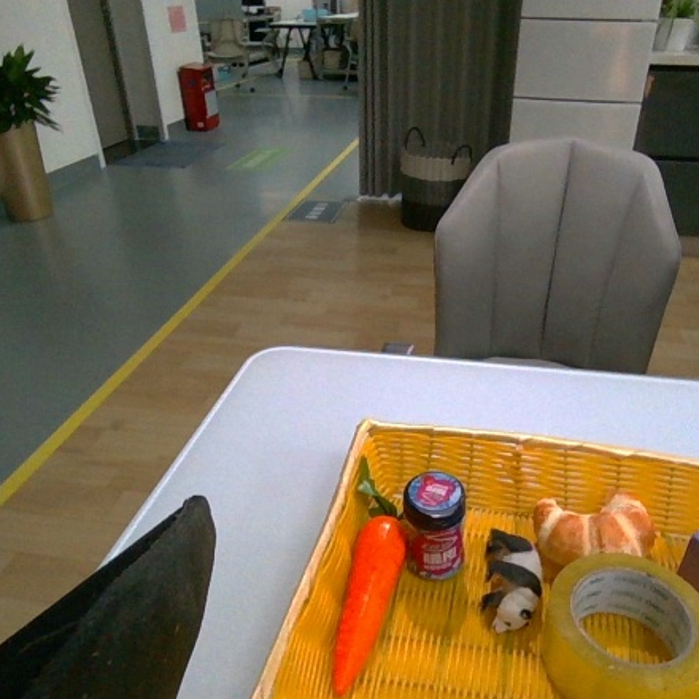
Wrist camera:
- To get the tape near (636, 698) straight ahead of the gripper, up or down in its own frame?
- Down.
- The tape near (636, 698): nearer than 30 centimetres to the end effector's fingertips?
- Nope.
